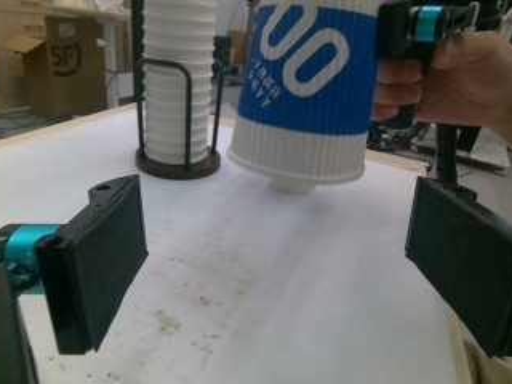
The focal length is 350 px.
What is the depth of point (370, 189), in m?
0.442
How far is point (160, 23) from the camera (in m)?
0.352
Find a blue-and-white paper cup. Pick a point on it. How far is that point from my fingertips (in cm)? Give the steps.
Where the fingertips would meet: at (274, 214), depth ≈ 11.4 cm
Blue-and-white paper cup: at (303, 124), depth ≈ 15.6 cm
Forward = object depth - fingertip depth = 15.6 - 11.4 = 4.2 cm
Right of the fingertips ≈ 1.7 cm
Down from the fingertips ≈ -3.8 cm
Distance = √(forward² + right² + down²) = √(4.2² + 1.7² + (-3.8)²) = 5.9 cm
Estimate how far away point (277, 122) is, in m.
0.159
